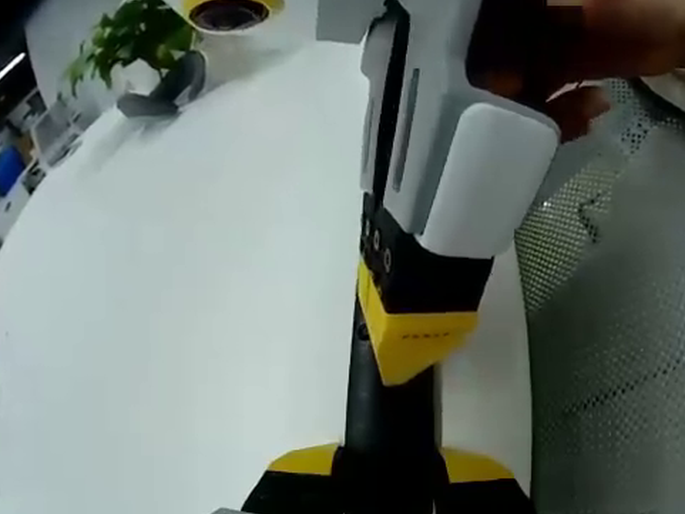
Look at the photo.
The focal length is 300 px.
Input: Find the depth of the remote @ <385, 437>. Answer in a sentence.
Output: It's roughly 10 centimeters from the lens.
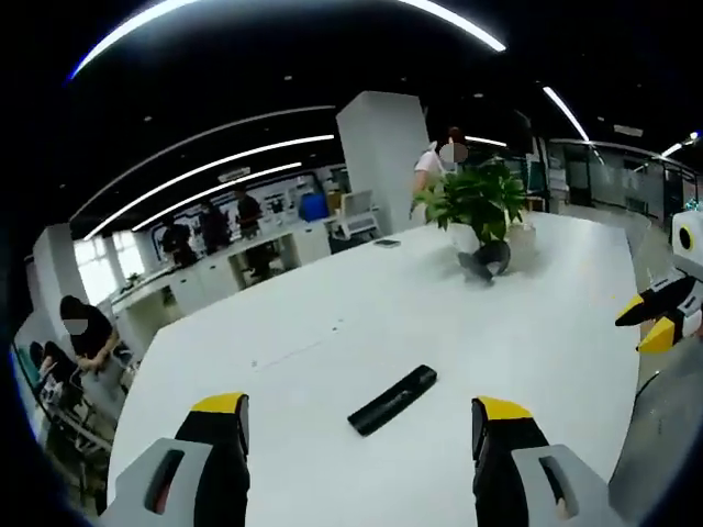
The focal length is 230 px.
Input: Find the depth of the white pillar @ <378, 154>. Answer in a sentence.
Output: It's roughly 238 centimeters from the lens.
